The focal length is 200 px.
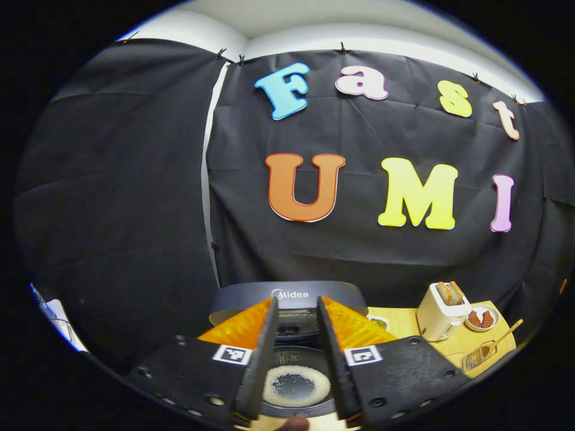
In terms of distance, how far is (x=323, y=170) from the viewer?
0.700m

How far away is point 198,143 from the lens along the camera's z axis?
0.706 metres

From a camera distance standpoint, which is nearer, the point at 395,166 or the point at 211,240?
the point at 395,166

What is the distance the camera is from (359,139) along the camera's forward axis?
0.643 m

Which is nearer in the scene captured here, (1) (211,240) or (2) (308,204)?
(2) (308,204)

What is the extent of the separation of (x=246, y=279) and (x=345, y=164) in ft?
2.345

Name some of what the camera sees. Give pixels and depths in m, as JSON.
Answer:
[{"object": "rice cooker", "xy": [290, 312], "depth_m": 0.163}]

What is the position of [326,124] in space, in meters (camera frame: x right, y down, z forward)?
(0.147, -0.411, 0.665)

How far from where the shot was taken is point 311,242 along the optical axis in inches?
29.14

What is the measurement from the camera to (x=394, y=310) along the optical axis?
547mm

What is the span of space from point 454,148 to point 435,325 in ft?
2.456

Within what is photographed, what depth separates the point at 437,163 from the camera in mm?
554

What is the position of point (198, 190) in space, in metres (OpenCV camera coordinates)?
(-0.384, -0.123, 0.754)

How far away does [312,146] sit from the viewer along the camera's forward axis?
69.8 centimetres

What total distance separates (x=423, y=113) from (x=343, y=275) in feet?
2.741

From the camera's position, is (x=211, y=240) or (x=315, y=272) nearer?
(x=315, y=272)

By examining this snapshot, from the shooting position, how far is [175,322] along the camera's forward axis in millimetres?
640

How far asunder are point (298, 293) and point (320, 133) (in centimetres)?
68.9
